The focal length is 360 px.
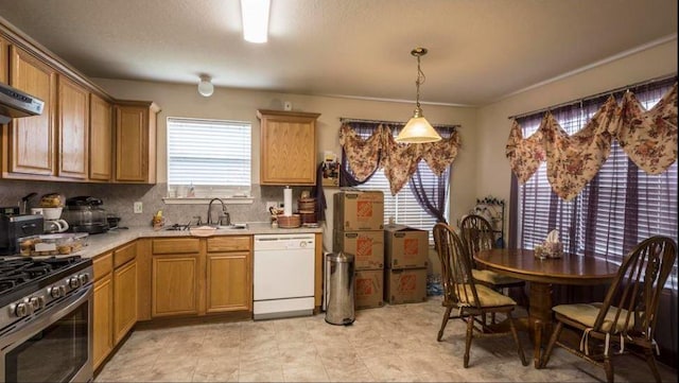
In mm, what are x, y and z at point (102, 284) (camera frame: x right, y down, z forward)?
(-1641, 646, 2461)

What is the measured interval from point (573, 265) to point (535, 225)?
1.17 metres

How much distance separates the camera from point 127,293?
2.92 m

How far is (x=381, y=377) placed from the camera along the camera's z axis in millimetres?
2490

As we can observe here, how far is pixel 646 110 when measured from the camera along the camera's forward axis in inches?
104

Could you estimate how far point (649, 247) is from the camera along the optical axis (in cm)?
214

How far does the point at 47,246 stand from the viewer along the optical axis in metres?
2.18

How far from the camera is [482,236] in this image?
380 centimetres

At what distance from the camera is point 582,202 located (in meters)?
3.23

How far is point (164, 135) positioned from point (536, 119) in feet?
13.0

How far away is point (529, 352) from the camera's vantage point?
9.41 ft

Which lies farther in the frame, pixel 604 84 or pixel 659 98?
pixel 604 84

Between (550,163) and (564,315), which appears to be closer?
(564,315)

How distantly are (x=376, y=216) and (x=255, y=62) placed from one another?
78.4 inches

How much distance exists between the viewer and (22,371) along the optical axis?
66.3 inches

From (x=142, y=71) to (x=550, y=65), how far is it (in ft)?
12.4

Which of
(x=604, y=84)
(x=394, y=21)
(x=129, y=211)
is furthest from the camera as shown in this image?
(x=129, y=211)

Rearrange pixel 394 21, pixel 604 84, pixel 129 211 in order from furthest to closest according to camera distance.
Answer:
1. pixel 129 211
2. pixel 604 84
3. pixel 394 21

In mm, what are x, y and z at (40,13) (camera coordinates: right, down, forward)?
(-1952, -1165, 2324)

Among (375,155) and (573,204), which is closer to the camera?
(573,204)

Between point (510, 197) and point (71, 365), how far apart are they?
13.7ft

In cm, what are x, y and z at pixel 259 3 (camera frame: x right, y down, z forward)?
(-48, -112, 212)

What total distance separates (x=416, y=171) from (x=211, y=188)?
2467 mm
